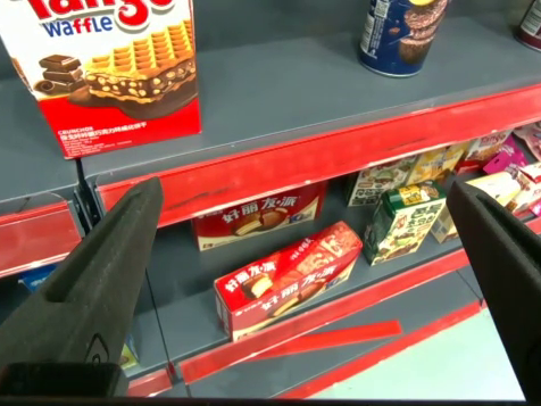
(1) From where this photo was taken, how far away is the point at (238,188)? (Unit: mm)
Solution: around 269 millimeters
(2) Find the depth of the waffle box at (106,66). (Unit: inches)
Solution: around 7.8 inches
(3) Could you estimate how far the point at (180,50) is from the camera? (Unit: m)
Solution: around 0.205 meters
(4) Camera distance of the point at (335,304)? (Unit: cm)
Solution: around 55.9 centimeters
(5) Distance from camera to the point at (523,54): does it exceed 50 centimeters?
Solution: no
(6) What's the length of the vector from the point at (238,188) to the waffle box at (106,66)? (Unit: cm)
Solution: around 11.3 centimeters
